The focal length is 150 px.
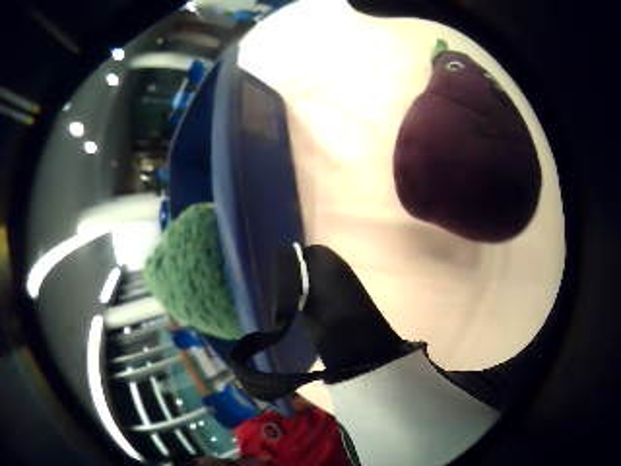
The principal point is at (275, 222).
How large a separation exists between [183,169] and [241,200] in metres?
0.241

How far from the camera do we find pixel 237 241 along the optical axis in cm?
9.5

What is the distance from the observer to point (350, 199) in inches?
5.43

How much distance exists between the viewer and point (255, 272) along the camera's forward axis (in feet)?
0.331

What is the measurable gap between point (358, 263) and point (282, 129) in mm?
171

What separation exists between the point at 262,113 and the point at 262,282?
0.161m

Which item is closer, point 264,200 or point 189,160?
point 264,200

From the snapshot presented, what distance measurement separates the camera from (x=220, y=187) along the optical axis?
0.097 m

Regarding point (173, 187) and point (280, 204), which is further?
point (173, 187)

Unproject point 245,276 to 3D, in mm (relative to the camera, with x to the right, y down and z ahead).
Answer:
(-20, 36, 96)

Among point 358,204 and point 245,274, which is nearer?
point 245,274

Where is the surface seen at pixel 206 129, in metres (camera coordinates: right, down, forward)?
(-0.107, -0.146, 0.196)

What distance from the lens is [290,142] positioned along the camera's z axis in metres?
0.170

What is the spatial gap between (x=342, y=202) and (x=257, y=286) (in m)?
0.112

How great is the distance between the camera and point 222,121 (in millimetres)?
95

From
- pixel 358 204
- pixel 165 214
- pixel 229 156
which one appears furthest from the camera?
pixel 165 214

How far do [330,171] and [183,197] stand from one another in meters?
0.253

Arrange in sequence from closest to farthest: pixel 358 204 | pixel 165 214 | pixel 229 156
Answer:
pixel 229 156 → pixel 358 204 → pixel 165 214

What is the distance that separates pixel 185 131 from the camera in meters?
0.191

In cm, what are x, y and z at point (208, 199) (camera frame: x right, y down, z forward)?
(-13.2, -4.8, 27.9)

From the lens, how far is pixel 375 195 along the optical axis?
0.399ft

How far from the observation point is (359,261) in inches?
5.36

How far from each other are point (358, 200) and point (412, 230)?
57 millimetres
